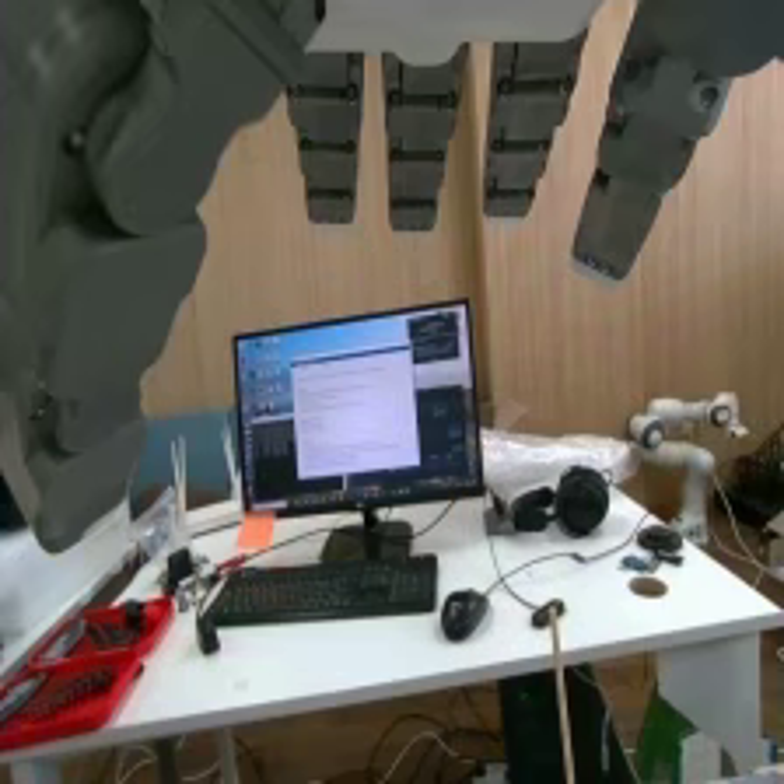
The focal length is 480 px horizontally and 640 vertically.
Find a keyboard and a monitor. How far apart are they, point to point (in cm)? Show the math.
Keyboard: pixel (323, 593), depth ≈ 91.2 cm
Monitor: pixel (358, 411), depth ≈ 106.6 cm
Offset across the image ≈ 26.2 cm
Depth offset = 106.6 - 91.2 = 15.4 cm
Distance = sqrt(offset across the image^2 + depth offset^2) = sqrt(26.2^2 + 15.4^2) = 30.4 cm
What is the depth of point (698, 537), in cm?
260.4
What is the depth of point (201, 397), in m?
2.813
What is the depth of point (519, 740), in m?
0.948
